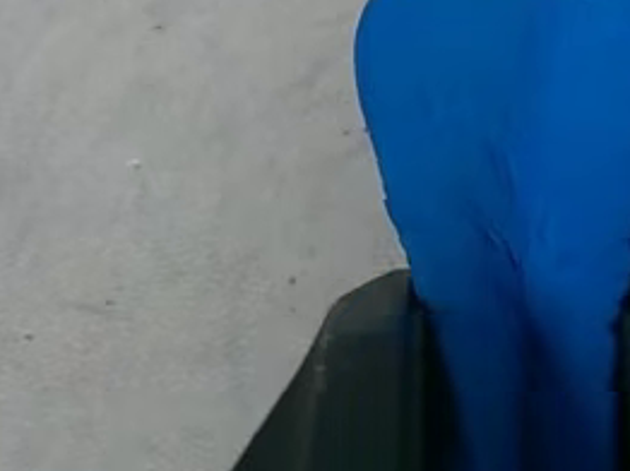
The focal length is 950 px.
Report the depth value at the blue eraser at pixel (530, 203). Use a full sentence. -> In this image, the depth of the blue eraser at pixel (530, 203) is roughly 3.4in.
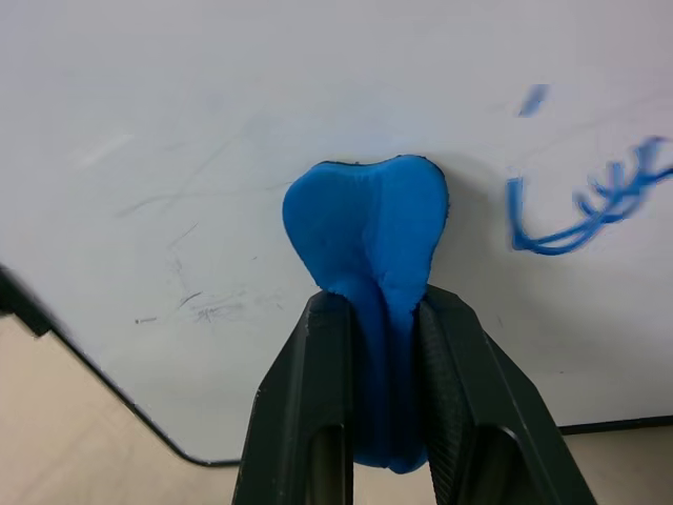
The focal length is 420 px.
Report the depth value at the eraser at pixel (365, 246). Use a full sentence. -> In this image, the depth of the eraser at pixel (365, 246) is roughly 3.5in.
